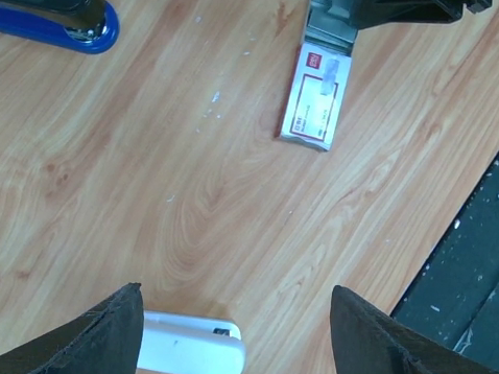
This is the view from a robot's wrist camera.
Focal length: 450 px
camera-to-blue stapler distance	253 mm
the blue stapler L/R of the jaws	left
